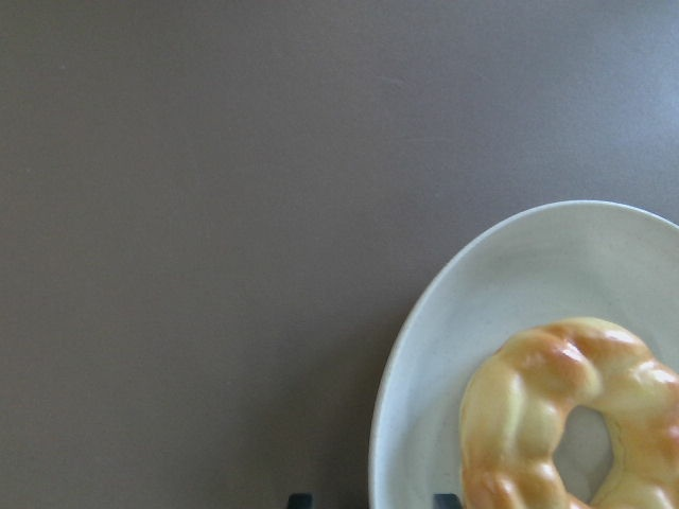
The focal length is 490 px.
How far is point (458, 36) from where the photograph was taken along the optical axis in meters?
0.229

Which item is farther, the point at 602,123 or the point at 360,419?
the point at 602,123

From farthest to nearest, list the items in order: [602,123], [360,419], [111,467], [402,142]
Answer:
1. [602,123]
2. [402,142]
3. [360,419]
4. [111,467]

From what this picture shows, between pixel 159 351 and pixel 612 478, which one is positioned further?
pixel 612 478

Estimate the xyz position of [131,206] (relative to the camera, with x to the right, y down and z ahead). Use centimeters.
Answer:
(-7.5, -1.8, 17.6)

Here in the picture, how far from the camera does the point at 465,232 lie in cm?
21.1

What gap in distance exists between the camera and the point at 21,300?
0.162 metres

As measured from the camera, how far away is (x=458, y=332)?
19.5 cm

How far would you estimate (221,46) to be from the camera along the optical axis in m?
0.196

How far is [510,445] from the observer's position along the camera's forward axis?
170mm

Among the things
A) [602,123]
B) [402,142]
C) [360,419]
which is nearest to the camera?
[360,419]

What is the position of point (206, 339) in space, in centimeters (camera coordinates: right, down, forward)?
(-4.7, 2.9, 17.5)

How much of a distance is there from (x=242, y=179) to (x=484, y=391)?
4.70 inches

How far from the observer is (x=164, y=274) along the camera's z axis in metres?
0.175

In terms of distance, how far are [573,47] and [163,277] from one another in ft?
0.734

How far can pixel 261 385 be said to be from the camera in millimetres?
177

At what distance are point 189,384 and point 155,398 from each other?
12 mm

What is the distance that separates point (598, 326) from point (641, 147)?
4.43 inches

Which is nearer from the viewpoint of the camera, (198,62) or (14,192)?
(14,192)

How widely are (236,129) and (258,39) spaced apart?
0.041 metres

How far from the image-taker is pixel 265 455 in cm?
17.3

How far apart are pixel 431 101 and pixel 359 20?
0.047m

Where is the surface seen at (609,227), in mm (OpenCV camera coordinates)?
(113, -13, 206)
